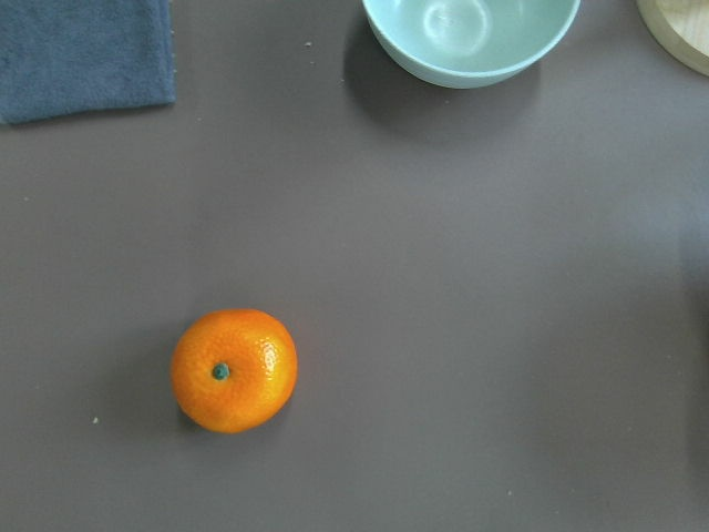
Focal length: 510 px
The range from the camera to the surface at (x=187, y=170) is 0.35 m.
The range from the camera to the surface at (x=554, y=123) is 0.35 m.
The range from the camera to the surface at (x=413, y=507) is 0.32 m.
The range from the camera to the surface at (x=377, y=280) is 0.34 m.
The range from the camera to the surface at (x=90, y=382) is 0.33 m.
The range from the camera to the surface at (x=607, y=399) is 0.33 m.
